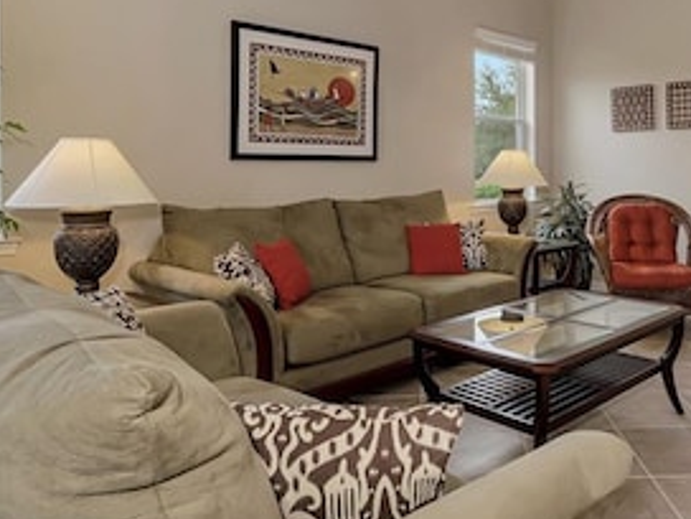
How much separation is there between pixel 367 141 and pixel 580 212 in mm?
2010

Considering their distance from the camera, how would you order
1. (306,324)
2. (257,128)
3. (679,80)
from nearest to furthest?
(306,324) < (257,128) < (679,80)

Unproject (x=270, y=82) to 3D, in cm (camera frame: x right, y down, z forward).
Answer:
(-42, -107, 378)

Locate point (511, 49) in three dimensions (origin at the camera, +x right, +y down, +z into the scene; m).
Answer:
(1.47, -1.85, 5.24)

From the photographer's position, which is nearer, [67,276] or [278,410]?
[278,410]

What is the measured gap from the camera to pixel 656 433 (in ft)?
9.01

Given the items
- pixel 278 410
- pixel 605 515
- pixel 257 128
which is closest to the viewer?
pixel 278 410

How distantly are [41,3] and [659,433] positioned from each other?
3.35 m

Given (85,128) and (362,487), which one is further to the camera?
(85,128)

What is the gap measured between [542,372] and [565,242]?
8.80 feet

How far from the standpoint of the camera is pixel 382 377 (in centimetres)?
333

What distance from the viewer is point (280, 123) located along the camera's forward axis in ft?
12.7

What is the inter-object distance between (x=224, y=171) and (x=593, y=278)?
11.2ft

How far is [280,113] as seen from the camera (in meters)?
3.84

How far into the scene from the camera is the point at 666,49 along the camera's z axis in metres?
4.72

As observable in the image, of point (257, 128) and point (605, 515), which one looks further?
point (257, 128)

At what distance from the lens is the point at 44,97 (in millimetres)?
3093

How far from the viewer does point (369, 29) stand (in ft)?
13.7

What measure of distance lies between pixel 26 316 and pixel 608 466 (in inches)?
39.2

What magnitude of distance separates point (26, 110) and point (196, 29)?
0.94m

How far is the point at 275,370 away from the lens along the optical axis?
2.90 metres

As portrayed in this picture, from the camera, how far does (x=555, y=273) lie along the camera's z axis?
4928 millimetres

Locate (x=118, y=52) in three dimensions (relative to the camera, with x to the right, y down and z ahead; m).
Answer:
(-1.10, -1.05, 3.26)
